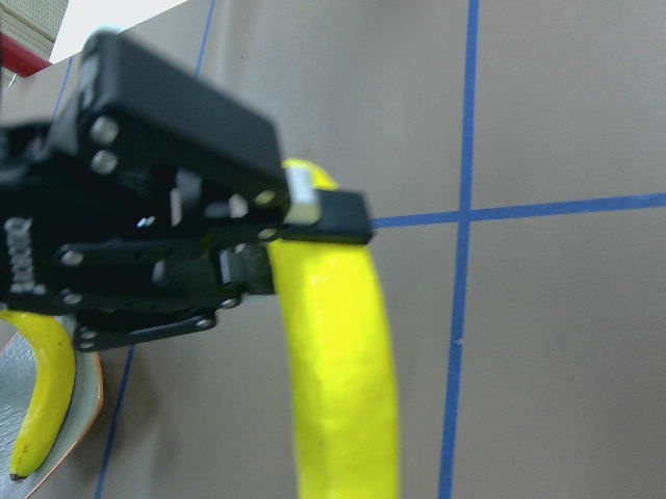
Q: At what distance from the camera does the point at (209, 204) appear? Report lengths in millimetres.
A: 163 millimetres
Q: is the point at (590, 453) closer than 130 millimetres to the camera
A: no
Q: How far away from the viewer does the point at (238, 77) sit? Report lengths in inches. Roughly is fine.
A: 25 inches
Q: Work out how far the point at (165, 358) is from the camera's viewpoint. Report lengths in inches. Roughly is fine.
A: 22 inches
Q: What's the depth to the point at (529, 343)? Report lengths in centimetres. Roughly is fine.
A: 35 centimetres
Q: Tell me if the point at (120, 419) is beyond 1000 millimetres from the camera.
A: no
